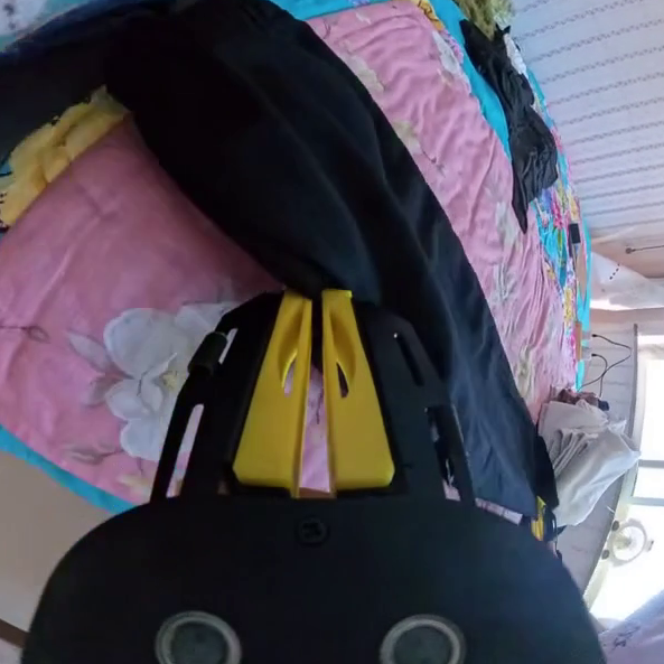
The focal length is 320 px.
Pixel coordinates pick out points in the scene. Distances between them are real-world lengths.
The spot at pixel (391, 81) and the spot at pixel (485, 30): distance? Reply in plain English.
Estimated: 31.1 inches.
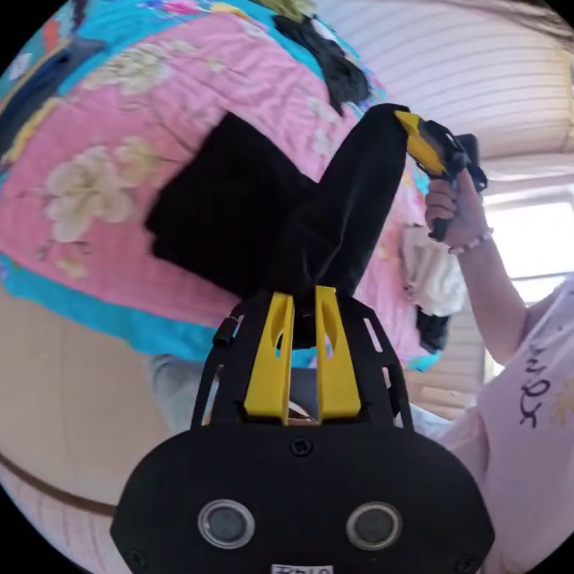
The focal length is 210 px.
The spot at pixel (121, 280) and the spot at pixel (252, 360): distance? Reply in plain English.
Estimated: 10.3 inches.
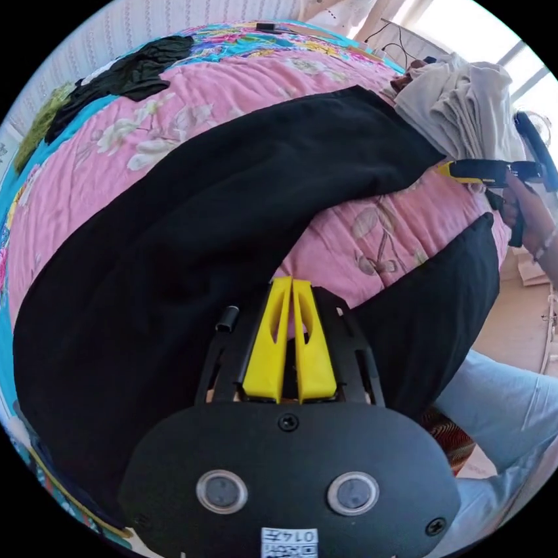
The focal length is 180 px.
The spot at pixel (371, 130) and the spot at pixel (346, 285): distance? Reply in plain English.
Estimated: 12.5 inches.
